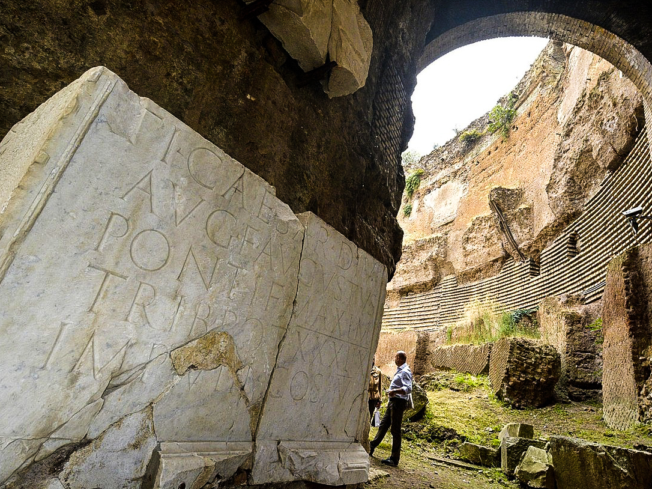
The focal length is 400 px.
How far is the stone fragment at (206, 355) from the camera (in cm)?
180.5
